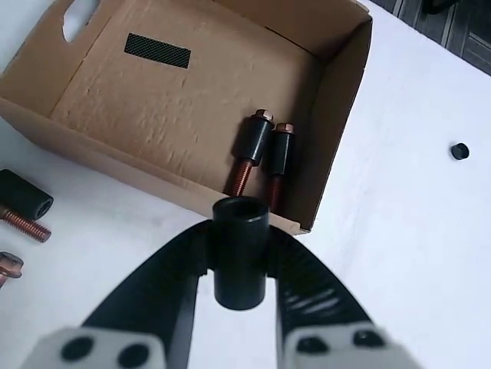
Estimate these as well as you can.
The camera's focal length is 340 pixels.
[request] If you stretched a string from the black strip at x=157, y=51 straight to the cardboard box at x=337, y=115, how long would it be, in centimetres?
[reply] Approximately 15.1 centimetres.
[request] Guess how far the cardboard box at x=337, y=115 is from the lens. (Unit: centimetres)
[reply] Roughly 25.3 centimetres from the viewpoint.
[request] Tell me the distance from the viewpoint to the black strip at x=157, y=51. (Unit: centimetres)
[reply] 27.8 centimetres or so.
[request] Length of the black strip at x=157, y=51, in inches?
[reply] It's about 2.0 inches long.
